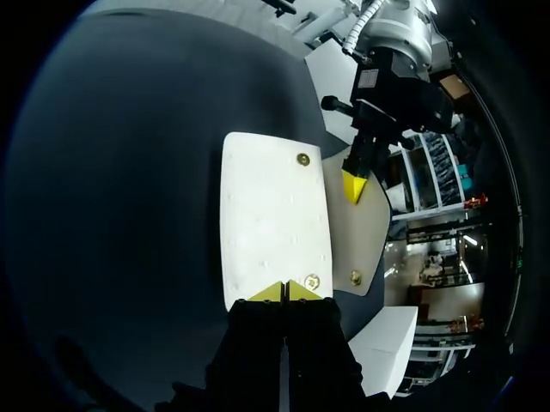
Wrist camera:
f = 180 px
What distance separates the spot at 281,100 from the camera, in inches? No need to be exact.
About 14 inches.
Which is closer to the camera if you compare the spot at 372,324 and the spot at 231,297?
The spot at 231,297.
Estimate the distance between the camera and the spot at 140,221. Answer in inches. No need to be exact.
About 6 inches.
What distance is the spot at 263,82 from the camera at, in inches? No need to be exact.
About 13 inches.
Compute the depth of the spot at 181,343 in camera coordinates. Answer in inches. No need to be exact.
About 6 inches.
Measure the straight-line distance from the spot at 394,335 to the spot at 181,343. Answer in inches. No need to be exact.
About 19 inches.
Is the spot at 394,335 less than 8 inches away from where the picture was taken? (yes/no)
No.
